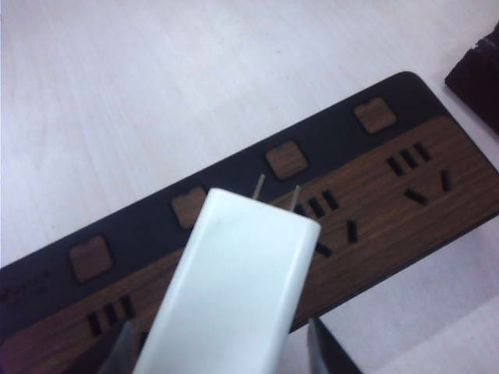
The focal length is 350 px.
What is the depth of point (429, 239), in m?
0.130
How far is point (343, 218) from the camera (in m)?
0.134
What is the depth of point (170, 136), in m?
0.186
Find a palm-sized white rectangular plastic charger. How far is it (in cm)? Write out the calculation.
Pixel: (224, 317)
Opposite edges: (172, 279), (291, 319)
Size in pixels = sqrt((291 - 172)**2 + (319 - 279)**2) = 126 px
Physical size ~ 3.0 cm
Distance = focal length * physical size / size in pixels = 350 * 3.0 / 126 = 8.3 cm
